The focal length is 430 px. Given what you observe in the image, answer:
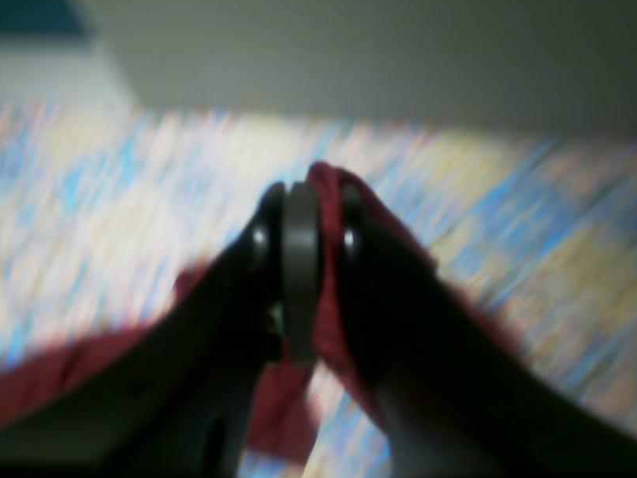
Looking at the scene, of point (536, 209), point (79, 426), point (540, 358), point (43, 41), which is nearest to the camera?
point (79, 426)

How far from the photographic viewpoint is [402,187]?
1.635 feet

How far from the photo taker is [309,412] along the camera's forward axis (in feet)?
1.168

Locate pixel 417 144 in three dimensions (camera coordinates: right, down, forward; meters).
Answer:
(0.124, -0.119, 0.540)

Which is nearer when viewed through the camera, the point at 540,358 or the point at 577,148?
the point at 540,358

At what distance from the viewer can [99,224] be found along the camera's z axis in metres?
0.476

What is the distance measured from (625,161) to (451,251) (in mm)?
261

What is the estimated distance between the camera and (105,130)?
56.4cm

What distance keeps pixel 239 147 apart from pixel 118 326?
0.255 metres

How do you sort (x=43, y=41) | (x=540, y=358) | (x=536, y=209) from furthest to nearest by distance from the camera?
(x=43, y=41), (x=536, y=209), (x=540, y=358)

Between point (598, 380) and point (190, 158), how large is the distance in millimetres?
482

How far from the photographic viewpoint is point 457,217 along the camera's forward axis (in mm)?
470

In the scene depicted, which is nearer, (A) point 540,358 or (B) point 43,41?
(A) point 540,358

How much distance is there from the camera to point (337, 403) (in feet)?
1.179

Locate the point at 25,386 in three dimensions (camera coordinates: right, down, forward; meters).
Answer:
(-0.246, 0.124, 0.357)

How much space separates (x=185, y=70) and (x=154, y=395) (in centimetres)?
54.2

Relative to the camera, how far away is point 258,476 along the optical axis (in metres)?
0.331

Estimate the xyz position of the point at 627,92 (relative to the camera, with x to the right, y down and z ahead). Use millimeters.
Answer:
(336, -159, 464)

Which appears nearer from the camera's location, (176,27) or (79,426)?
(79,426)

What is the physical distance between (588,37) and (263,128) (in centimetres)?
37.0

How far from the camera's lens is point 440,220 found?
469 millimetres

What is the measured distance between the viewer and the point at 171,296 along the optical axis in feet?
1.384

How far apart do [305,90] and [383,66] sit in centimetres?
9.9
